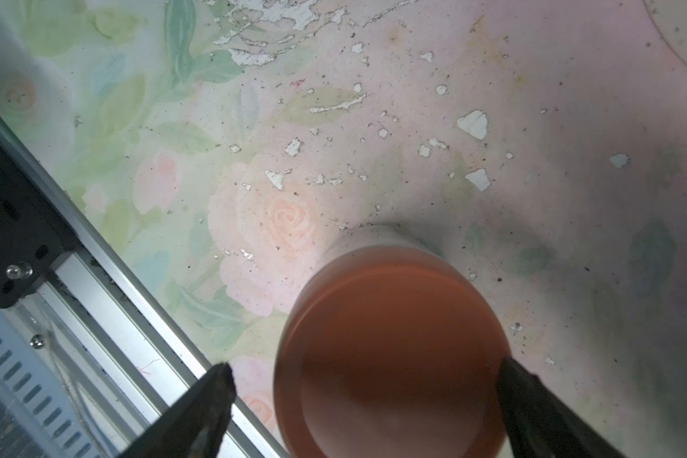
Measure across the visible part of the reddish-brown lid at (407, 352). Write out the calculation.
Physical span ~ 7.3 cm
Opposite edges: (278, 352), (509, 352)
Span in pixels = 509 - 278 = 231 px
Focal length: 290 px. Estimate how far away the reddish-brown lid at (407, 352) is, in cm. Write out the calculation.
Distance = focal length * physical span / span in pixels = 290 * 7.3 / 231 = 9.2 cm
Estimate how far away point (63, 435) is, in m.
0.219
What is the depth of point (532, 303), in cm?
20.5
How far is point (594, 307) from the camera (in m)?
0.204
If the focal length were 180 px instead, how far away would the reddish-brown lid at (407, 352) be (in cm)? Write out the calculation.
Distance = focal length * physical span / span in pixels = 180 * 7.3 / 231 = 5.7 cm
